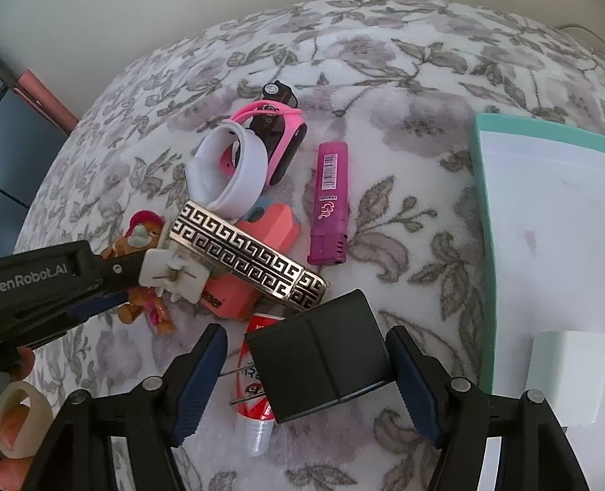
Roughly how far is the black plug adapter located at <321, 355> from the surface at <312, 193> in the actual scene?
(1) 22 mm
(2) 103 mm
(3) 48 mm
2

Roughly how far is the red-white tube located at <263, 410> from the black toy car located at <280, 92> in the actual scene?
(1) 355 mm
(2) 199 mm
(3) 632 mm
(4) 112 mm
2

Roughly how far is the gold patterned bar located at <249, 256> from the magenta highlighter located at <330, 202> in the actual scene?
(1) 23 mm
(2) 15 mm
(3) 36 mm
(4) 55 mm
4

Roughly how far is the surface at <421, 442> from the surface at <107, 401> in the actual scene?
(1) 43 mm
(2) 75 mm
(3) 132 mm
3

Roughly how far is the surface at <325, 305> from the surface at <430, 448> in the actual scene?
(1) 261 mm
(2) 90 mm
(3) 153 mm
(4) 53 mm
2

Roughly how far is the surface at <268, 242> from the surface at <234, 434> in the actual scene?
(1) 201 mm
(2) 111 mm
2

